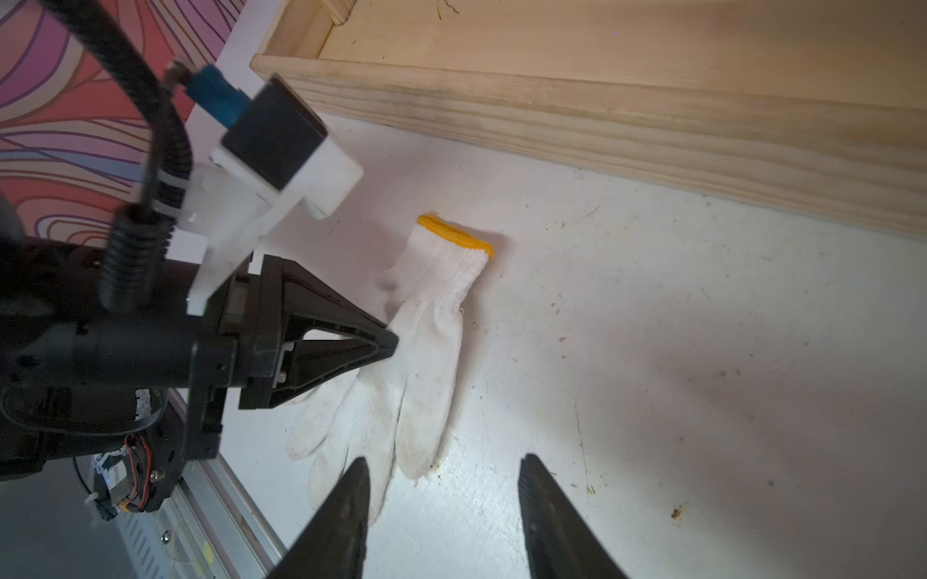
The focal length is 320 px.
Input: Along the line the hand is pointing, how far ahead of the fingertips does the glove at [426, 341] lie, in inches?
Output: It's 4.8 inches.
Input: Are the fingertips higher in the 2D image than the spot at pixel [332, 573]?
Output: Yes.
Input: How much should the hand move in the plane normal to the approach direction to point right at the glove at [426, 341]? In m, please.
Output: Move 0.016 meters left and 0.041 meters down.
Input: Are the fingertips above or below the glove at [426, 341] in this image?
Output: The fingertips appear below the glove at [426, 341] in the image.
